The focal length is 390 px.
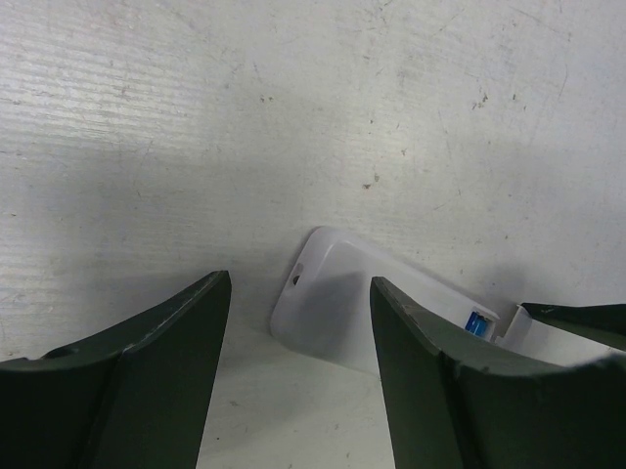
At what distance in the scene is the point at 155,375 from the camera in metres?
0.083

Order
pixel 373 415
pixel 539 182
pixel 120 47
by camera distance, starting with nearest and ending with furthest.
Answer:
pixel 120 47
pixel 373 415
pixel 539 182

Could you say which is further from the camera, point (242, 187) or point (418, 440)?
point (242, 187)

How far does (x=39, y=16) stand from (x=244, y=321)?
0.401ft

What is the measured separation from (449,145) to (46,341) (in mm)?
191

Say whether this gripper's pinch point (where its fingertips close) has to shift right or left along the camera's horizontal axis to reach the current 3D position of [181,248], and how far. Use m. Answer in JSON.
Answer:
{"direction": "left", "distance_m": 0.043}

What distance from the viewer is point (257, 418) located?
0.172 metres

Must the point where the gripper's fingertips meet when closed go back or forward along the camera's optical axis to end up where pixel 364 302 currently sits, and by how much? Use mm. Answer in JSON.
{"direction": "forward", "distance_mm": 19}

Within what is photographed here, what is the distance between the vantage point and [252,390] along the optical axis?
16.8cm

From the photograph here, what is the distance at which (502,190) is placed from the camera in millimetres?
219

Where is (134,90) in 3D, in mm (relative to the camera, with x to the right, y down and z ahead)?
(-58, -49, 126)

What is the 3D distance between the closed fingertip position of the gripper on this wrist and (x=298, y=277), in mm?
11

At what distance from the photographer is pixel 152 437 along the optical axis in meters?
0.082

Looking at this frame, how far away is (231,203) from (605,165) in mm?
266

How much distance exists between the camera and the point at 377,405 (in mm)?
206

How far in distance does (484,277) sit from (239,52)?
0.181 meters

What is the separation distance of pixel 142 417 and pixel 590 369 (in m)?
0.077

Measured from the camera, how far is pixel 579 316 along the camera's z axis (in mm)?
203

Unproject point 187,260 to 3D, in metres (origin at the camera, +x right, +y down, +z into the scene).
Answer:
(-0.046, 0.008, 0.144)

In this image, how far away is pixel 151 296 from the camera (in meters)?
0.140

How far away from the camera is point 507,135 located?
0.696ft

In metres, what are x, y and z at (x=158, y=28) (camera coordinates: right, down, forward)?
(-0.050, -0.069, 0.125)

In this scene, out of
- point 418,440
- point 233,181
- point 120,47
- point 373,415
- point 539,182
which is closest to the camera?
point 418,440

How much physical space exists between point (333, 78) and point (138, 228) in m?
0.096

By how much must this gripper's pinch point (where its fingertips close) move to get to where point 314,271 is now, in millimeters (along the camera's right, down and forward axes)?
(6, -4, 11)

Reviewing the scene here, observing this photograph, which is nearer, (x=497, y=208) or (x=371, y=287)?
(x=371, y=287)

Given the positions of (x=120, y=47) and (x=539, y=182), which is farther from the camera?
(x=539, y=182)
